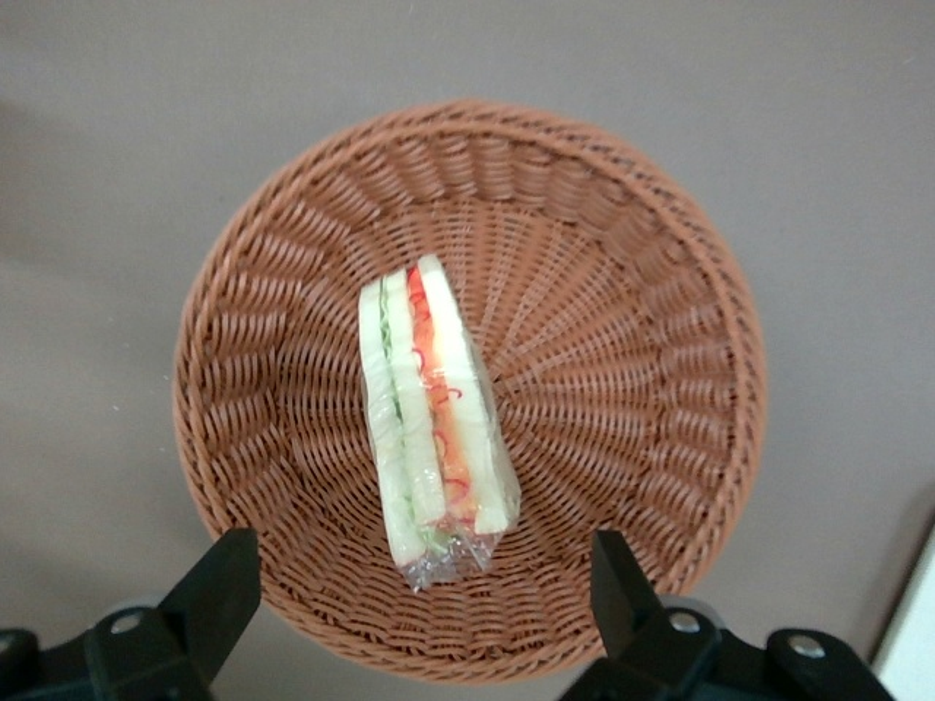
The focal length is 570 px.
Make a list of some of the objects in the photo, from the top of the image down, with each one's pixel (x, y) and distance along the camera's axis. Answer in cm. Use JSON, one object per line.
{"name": "brown wicker basket", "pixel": [617, 332], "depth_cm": 31.4}
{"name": "wrapped sandwich", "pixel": [450, 489], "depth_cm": 23.4}

